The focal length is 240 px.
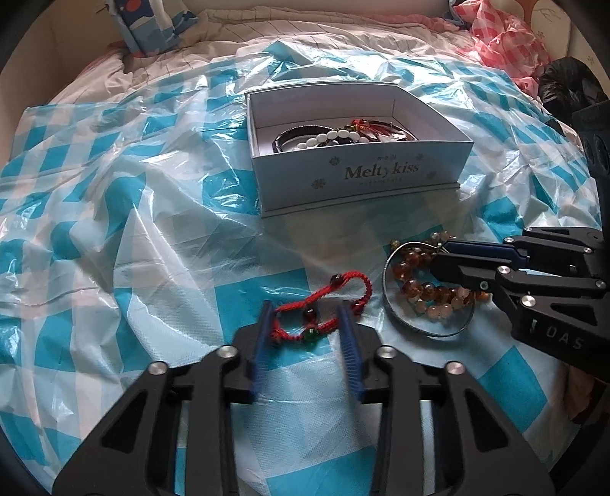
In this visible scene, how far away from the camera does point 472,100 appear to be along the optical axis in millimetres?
228

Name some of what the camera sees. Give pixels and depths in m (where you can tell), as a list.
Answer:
- red cord bracelet (320, 305)
- open white box (362, 179): 0.157 m

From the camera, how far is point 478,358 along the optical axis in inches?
3.96

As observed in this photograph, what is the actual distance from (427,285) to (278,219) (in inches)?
4.22

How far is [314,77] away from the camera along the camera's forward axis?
338 mm

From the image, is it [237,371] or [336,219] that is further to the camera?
[336,219]

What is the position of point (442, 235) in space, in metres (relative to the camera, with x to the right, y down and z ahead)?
(0.102, -0.009, 0.151)

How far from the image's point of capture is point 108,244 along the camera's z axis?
5.49 inches

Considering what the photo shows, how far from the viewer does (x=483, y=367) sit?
0.096 meters

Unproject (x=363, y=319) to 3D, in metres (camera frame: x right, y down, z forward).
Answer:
(0.034, 0.040, 0.126)

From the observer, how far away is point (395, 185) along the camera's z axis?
0.551 feet

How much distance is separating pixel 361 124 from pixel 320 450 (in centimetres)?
24.8

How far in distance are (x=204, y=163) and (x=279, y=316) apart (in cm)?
15.6

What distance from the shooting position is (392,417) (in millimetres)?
50

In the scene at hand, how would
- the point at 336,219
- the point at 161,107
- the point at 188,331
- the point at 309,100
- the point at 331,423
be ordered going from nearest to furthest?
the point at 331,423
the point at 188,331
the point at 336,219
the point at 309,100
the point at 161,107

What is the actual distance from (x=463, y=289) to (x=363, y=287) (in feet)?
0.220

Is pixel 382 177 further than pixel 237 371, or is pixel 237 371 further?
pixel 382 177

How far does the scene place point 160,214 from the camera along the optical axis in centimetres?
14.5
